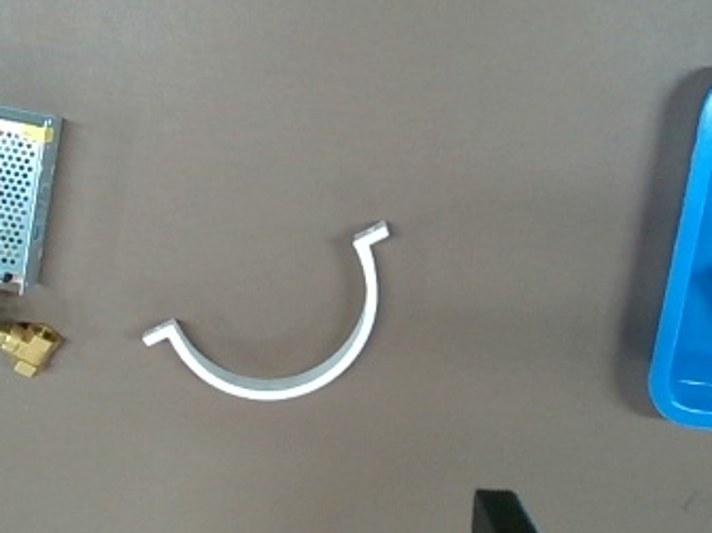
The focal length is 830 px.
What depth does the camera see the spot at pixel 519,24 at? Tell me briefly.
It's 59.3 cm away.

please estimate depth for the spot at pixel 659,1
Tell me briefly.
It's roughly 59.5 cm from the lens.

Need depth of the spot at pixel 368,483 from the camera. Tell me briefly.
66.2 cm.

